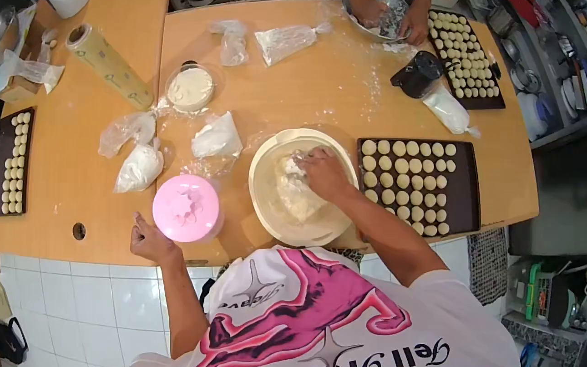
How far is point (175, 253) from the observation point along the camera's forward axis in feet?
1.48

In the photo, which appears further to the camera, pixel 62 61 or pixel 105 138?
pixel 62 61

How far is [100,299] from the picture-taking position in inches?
45.74

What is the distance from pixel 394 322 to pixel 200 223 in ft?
1.12

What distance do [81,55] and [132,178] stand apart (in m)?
0.30

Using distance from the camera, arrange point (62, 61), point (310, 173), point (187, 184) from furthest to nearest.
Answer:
1. point (62, 61)
2. point (310, 173)
3. point (187, 184)

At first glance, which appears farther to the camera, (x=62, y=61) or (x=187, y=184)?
(x=62, y=61)

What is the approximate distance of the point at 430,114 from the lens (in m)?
0.69

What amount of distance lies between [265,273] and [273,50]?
1.791 ft

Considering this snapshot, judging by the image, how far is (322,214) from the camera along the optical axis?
622 millimetres

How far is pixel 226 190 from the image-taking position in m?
0.61

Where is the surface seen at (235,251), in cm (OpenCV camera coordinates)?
(-12.5, 14.9, 59.4)

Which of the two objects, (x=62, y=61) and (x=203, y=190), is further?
(x=62, y=61)

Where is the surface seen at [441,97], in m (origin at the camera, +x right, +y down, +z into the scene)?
(0.416, -0.226, 0.666)

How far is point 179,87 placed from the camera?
608mm

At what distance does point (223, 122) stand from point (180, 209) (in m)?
0.23

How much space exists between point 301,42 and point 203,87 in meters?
0.28

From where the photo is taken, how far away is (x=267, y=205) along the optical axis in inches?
24.24

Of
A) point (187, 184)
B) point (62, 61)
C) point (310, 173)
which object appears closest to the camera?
point (187, 184)

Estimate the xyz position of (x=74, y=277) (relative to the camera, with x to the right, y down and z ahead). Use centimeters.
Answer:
(-119.8, 54.9, 115.0)

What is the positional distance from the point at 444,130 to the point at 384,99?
190 millimetres

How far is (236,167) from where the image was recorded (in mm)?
623

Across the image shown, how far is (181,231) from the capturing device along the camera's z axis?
0.44 metres
